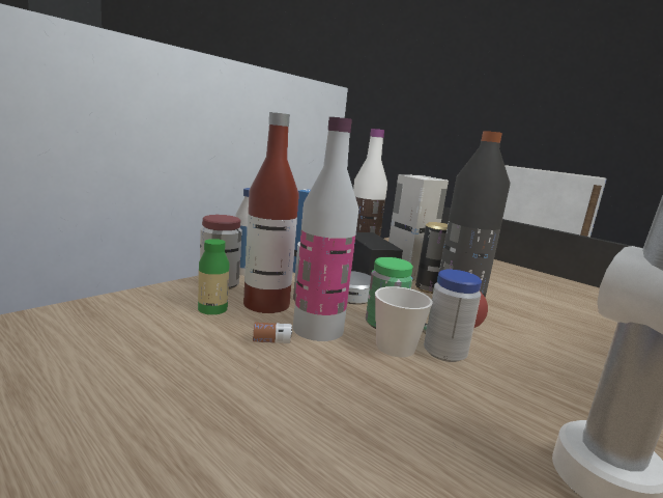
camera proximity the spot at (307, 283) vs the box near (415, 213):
the spot at (307, 283)
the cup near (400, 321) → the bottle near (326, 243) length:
14 centimeters
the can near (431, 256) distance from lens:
79 centimeters
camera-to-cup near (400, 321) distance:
54 centimeters
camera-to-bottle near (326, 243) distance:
54 centimeters
